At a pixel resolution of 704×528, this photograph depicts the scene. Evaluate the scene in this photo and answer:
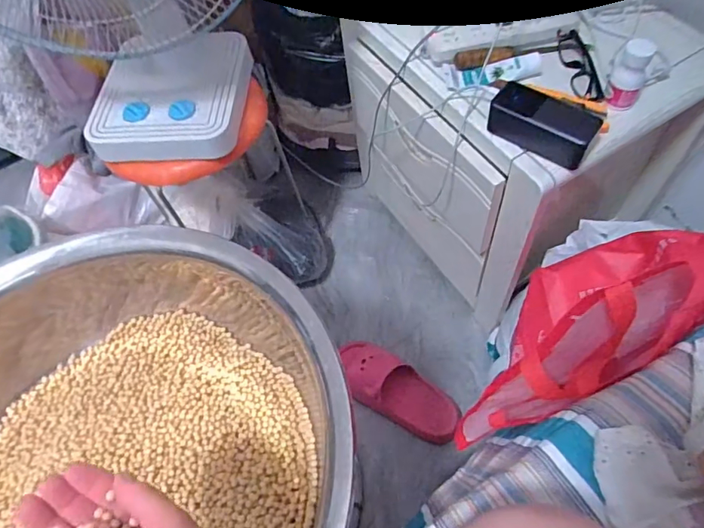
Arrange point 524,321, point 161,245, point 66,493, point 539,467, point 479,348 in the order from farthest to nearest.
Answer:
1. point 479,348
2. point 524,321
3. point 161,245
4. point 539,467
5. point 66,493

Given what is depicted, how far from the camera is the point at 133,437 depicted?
1.649ft

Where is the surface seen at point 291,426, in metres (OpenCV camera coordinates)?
(-0.063, 0.171, 0.509)

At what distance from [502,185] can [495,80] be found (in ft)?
0.537

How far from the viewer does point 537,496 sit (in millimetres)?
388

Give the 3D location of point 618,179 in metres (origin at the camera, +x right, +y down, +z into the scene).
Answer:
(0.559, -0.177, 0.977)

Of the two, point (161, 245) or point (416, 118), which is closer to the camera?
point (161, 245)

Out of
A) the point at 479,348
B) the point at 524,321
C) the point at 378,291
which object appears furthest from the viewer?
the point at 378,291

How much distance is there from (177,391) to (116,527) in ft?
0.780

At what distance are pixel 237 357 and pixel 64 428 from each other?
0.619ft

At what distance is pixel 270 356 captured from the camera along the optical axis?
1.850 feet

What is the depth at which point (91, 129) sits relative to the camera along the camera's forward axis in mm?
753

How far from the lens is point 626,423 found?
1.308 feet

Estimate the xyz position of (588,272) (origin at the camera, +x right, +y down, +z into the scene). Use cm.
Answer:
(33.9, 1.2, 66.8)

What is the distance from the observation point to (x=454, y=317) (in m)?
1.027

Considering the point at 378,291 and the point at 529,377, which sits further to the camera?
the point at 378,291

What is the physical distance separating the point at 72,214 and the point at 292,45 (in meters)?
0.585

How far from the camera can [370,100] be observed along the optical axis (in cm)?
87.7

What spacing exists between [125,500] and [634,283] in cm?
45.7

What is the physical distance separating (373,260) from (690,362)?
762mm

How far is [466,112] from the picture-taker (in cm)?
67.7

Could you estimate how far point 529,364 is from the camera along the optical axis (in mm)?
522
